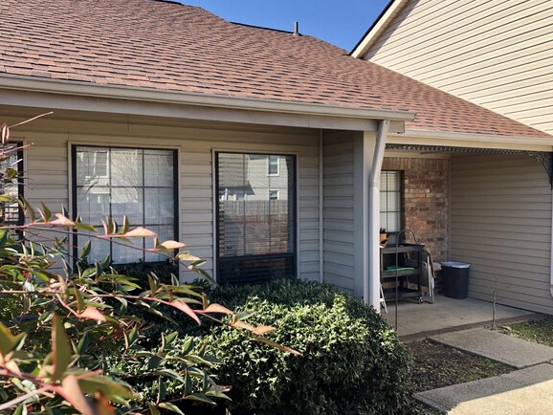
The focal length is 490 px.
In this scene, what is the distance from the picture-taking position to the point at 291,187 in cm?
640

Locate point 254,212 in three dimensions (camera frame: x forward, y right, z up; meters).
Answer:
(6.19, -0.28, -0.07)

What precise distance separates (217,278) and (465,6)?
6846 millimetres

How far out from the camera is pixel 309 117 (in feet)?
17.2

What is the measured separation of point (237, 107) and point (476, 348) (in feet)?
13.6

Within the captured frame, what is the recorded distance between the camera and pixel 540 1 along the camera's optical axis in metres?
7.77

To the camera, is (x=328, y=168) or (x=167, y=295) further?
(x=328, y=168)

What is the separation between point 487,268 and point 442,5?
5023 millimetres

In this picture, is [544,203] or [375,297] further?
[544,203]

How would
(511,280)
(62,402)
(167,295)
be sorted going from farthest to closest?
(511,280)
(167,295)
(62,402)

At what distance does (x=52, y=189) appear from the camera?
16.7 ft

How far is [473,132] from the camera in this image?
7.05 meters

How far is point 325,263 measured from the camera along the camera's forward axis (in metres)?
6.43

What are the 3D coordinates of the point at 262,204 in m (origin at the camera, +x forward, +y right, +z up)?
(6.25, -0.18, 0.04)

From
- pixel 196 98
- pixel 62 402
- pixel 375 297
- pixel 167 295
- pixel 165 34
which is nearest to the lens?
pixel 62 402

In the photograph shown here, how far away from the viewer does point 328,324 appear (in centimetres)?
410

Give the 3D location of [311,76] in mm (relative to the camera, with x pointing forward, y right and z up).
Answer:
(6519, 461, 1738)

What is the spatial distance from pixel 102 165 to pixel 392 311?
16.7 feet

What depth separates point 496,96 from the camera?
8.67 m

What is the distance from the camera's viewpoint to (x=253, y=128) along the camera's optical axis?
6.14 m

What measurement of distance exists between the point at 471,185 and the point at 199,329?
6.68 m

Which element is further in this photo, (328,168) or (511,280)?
(511,280)

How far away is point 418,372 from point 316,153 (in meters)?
2.92
